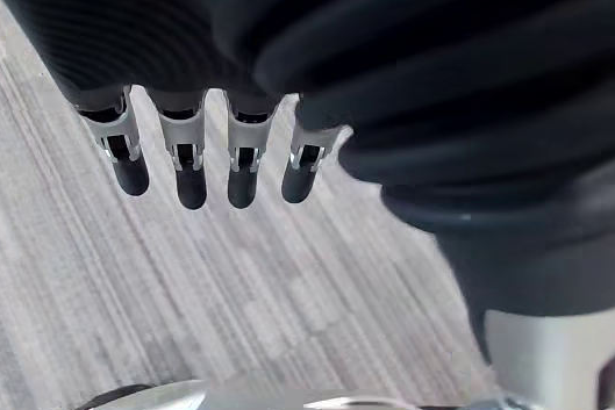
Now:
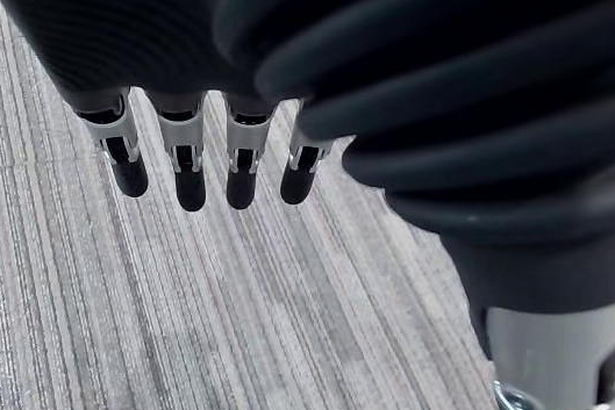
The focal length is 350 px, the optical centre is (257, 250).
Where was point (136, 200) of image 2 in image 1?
[136, 197]
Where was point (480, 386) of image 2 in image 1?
[378, 282]
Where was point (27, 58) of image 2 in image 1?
[33, 104]
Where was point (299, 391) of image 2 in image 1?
[263, 302]
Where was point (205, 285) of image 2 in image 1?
[193, 246]
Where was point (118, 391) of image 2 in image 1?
[153, 317]
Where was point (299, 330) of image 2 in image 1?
[258, 265]
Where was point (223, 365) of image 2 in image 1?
[214, 293]
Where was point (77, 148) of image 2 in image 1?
[87, 167]
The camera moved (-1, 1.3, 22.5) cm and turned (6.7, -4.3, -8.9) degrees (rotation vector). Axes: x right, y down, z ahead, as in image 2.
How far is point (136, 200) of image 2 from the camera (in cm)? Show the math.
Same point in image 1: (136, 197)
Lens distortion: small
With the camera's turn undone = (136, 197) rotated by (-6.7, 4.3, 8.9) degrees = (172, 223)
Shift in x = 172 − 136 = 36 px
Pixels from centre = 172 − 257 = -85 px
Depth = (focal length × move right − pixels from centre × move ahead) ÷ shift = (350 × (-1) − (-85) × 22.5) ÷ 36 = (-350 − (-1912.5)) ÷ 36 = 1562.5 ÷ 36 = 43.4 cm
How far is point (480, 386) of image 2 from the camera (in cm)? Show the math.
Same point in image 1: (378, 282)
Lens distortion: small
With the camera's turn undone = (378, 282) rotated by (-6.7, 4.3, 8.9) degrees = (401, 347)
Shift in x = 401 − 480 = -79 px
Pixels from centre = 401 − 257 = 144 px
Depth = (focal length × move right − pixels from centre × move ahead) ÷ shift = (350 × (-1) − 144 × 22.5) ÷ (-79) = (-350 − 3240) ÷ (-79) = -3590 ÷ (-79) = 45.4 cm
